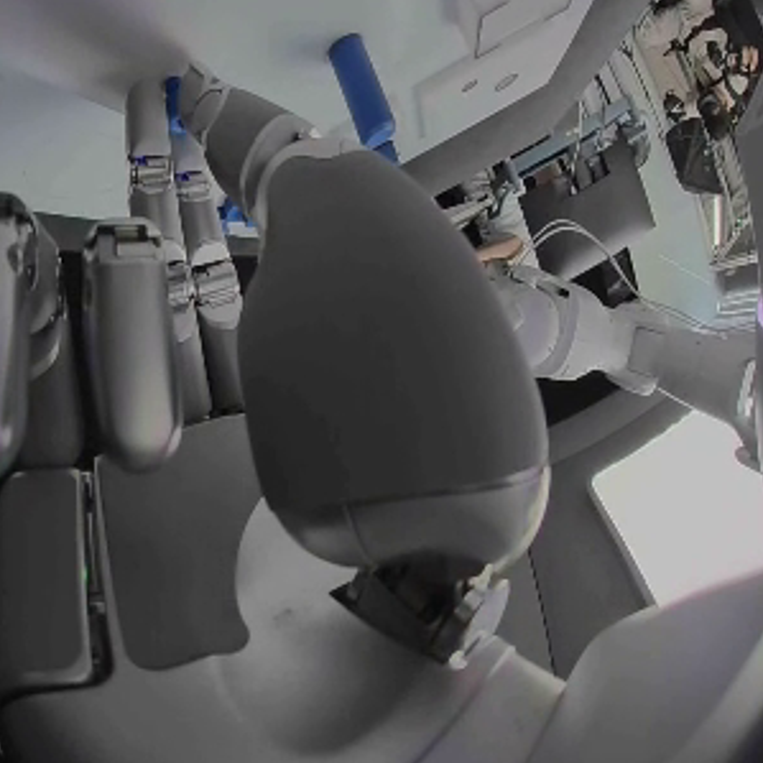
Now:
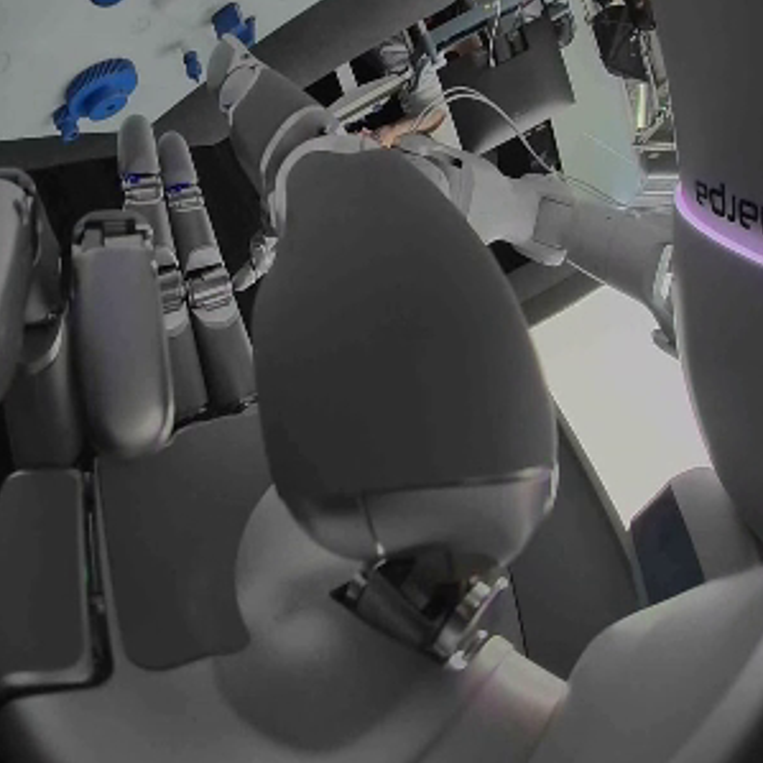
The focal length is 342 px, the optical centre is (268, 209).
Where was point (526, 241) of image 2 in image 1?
[620, 370]
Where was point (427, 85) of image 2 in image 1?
[508, 211]
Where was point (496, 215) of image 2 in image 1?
[594, 344]
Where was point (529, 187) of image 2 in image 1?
[625, 316]
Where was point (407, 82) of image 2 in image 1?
[487, 209]
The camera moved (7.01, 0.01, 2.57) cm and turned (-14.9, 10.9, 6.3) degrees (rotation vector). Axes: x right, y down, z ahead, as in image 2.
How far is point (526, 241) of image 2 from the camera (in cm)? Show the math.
Match in image 1: (620, 370)
Lens distortion: too large to triangulate
Estimated depth: about 41.3 cm
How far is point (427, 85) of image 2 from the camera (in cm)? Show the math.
Match in image 1: (508, 211)
Lens distortion: too large to triangulate
Estimated depth: about 135.3 cm
